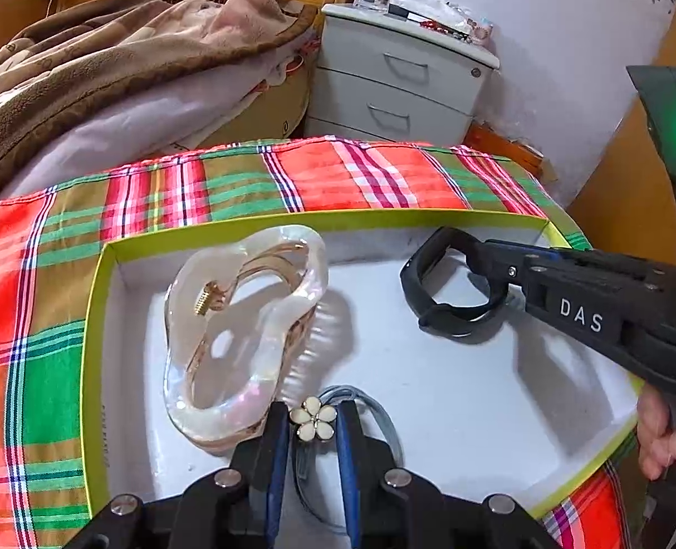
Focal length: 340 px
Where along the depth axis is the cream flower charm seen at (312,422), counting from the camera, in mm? I'd estimate 114 millimeters.
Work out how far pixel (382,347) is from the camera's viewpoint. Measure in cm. Somewhere near 15.4 centimeters.
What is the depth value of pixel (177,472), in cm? About 10.0 centimeters.
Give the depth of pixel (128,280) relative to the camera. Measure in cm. The camera is 13.7 centimeters from pixel (128,280).
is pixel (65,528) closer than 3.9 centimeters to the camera No
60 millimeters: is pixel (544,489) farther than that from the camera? Yes
